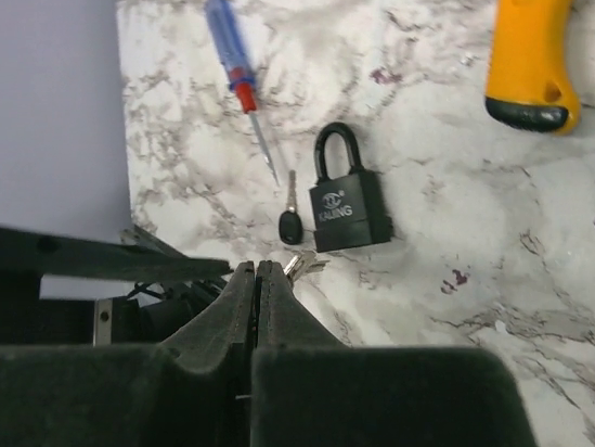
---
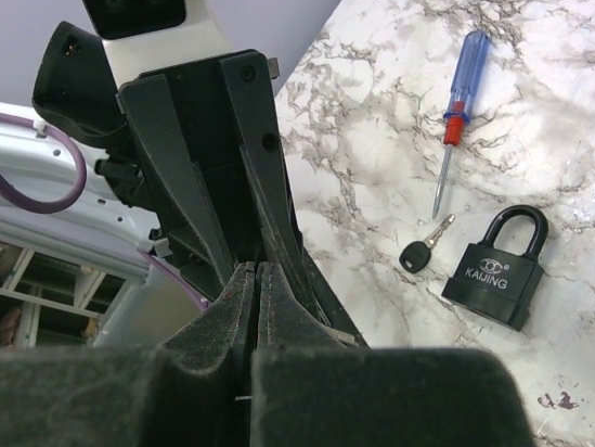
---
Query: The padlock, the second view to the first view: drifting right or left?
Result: left
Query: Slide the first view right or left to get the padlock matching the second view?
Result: right
